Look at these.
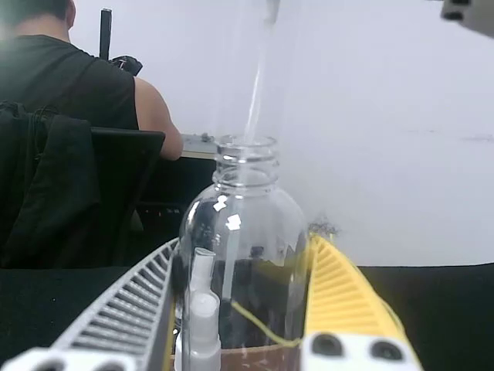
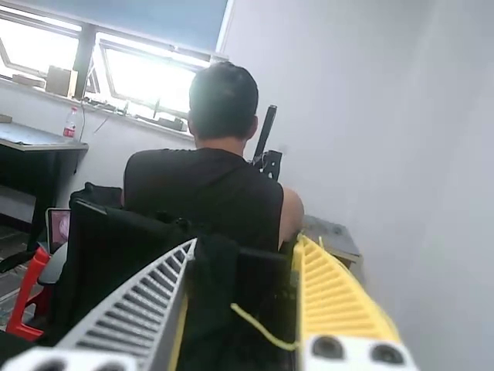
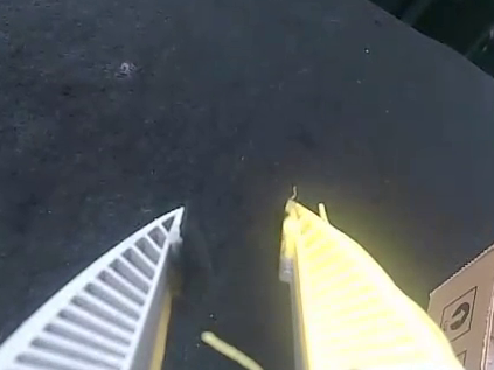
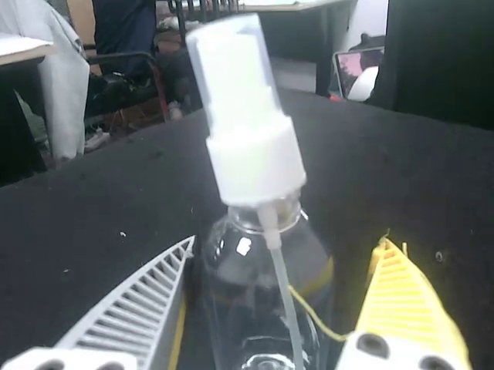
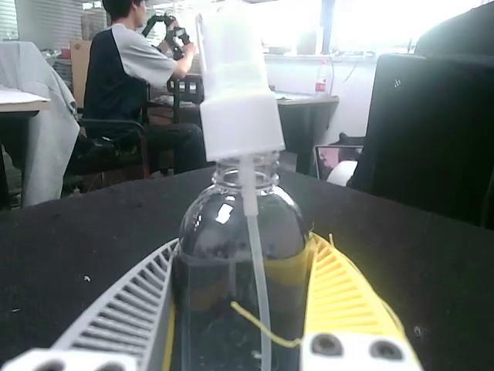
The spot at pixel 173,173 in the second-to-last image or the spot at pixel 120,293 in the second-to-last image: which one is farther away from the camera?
The spot at pixel 173,173 in the second-to-last image
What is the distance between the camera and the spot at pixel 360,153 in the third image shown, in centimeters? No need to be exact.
36 centimeters
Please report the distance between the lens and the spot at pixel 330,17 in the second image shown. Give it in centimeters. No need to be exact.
222 centimeters
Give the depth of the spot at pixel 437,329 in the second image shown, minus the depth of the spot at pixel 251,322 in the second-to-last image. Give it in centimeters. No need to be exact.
121 centimeters
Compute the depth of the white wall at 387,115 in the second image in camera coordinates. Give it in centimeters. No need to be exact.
215 centimeters
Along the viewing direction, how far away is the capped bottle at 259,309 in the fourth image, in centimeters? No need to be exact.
11 centimeters
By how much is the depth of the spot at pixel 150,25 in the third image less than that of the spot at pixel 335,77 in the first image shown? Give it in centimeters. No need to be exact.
99 centimeters
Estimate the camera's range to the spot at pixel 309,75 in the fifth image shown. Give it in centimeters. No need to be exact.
232 centimeters
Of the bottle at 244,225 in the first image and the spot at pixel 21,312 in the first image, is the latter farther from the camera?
Yes
